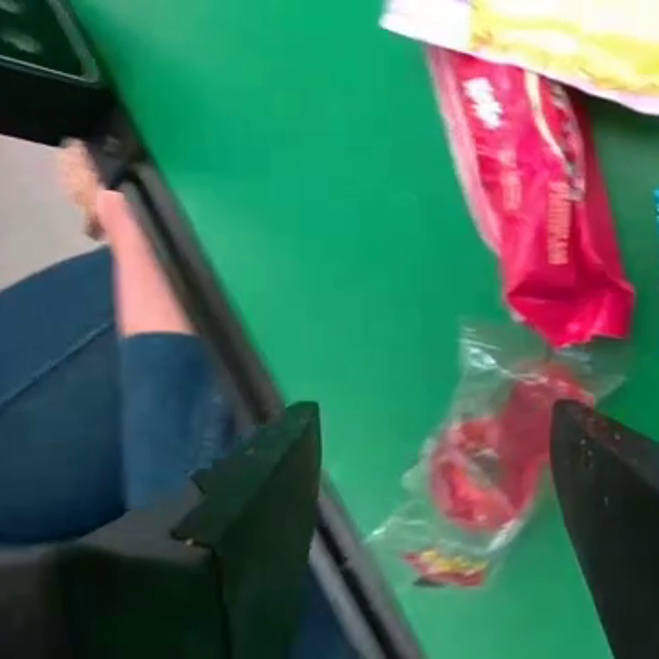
From the end effector fingertips to the longer red candy near (537,183) it is 5.3 centimeters.
